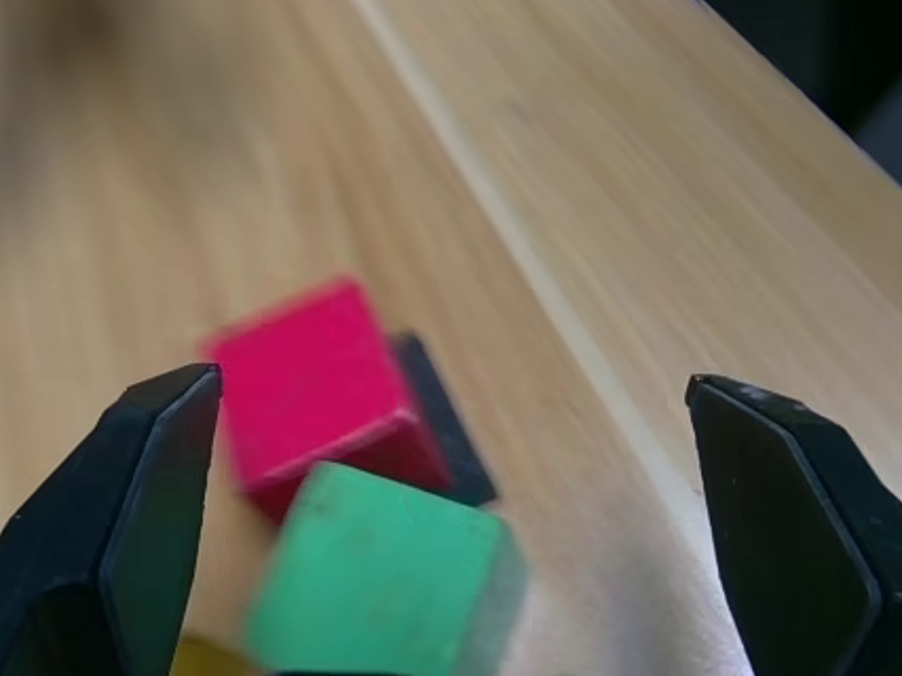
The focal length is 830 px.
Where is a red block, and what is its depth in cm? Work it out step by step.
Pixel: (315, 387)
Endpoints: (231, 456), (405, 378)
Size in the image = √((405 - 231)² + (456 - 378)²) = 191 px
Actual size ≈ 3.8 cm
Depth = focal length × actual size / size in the image = 830 × 3.8 / 191 = 16.5 cm
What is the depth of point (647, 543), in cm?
17.5
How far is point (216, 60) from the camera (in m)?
0.305
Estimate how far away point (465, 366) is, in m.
0.209
